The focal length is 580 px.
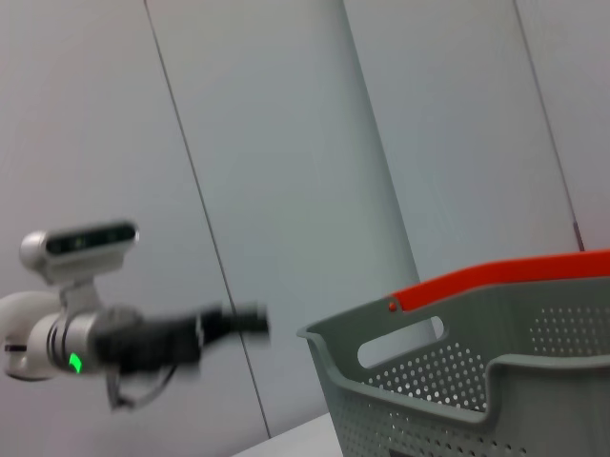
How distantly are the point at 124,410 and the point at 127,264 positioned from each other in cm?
20.5

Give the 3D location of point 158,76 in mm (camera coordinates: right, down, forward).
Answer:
(-231, -234, 881)

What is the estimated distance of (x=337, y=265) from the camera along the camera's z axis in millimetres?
964

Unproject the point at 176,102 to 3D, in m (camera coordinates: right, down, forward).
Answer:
(-0.205, -0.197, 0.888)

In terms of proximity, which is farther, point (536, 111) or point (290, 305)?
point (290, 305)

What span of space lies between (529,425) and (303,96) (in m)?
0.754

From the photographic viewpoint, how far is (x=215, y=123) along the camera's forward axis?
2.976ft

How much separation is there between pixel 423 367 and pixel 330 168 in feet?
1.430

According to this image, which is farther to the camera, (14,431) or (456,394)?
(14,431)

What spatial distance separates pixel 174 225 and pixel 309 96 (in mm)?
315

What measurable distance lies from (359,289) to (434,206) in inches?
7.90

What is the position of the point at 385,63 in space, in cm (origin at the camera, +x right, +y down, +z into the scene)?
(11.6, -26.1, 90.3)

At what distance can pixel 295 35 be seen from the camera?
38.39 inches

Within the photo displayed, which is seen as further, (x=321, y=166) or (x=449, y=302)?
(x=321, y=166)

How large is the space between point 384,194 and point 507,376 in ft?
2.372

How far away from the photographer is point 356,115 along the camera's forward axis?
1002 millimetres

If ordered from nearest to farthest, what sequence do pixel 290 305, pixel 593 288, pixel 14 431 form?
pixel 593 288 → pixel 14 431 → pixel 290 305

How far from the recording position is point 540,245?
67.3 centimetres

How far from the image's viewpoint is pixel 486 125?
713 millimetres

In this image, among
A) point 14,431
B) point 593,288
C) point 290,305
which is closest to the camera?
point 593,288

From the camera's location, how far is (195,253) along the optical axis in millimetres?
875

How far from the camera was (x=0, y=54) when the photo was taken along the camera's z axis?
31.53 inches

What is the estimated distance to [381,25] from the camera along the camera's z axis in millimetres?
885
